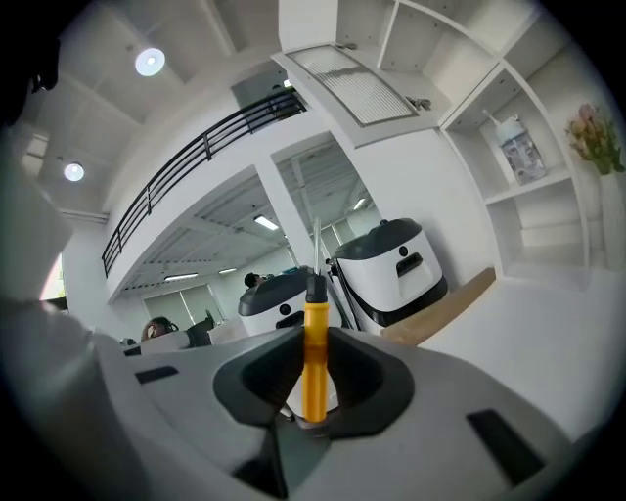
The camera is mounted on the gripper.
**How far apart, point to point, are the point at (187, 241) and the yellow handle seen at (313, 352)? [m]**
3.66

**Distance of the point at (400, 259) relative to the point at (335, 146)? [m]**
2.33

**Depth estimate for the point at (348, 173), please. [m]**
3.29

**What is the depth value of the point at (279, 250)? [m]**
6.32

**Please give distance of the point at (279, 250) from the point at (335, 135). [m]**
5.37

